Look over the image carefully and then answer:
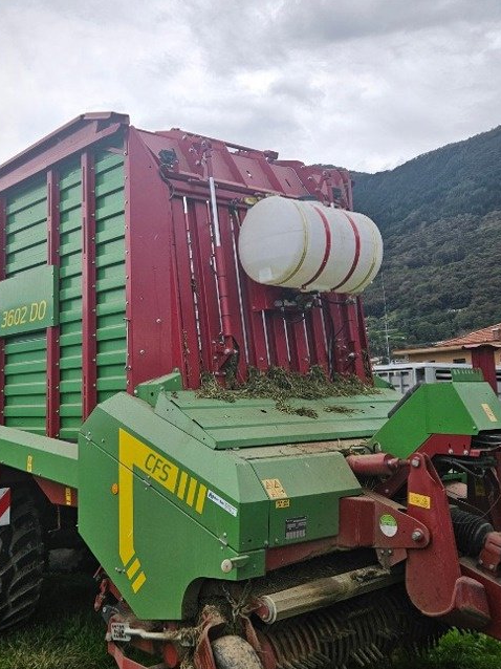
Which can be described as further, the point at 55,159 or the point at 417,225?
the point at 417,225

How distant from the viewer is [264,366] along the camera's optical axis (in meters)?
4.33

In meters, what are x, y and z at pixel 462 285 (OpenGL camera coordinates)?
(12.91, 3.04, -44.84)

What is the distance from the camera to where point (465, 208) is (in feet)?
212

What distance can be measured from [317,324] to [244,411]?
4.07ft

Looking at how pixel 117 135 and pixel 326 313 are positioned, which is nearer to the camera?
pixel 117 135

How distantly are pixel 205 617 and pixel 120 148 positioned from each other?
2527mm

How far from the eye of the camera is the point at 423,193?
75.1m

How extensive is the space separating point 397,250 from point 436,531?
2340 inches

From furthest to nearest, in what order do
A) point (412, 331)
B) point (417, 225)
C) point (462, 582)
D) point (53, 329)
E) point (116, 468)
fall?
point (417, 225) → point (412, 331) → point (53, 329) → point (116, 468) → point (462, 582)

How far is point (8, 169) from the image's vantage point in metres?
5.05

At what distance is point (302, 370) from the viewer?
458cm

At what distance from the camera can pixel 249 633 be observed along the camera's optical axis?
115 inches

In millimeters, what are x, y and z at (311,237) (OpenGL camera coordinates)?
(339, 542, -4009)

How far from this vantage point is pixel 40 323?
15.0 ft

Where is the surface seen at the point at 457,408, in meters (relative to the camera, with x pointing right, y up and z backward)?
(0.85, -0.30, -3.08)

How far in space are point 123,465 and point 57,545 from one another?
195cm

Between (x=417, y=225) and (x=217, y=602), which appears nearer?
(x=217, y=602)

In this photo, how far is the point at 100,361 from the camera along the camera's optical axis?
162 inches

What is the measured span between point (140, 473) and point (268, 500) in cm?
71

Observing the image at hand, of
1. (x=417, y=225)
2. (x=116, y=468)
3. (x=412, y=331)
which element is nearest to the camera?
(x=116, y=468)

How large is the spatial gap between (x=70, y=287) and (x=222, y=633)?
2.27m

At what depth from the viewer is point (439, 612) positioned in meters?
3.02
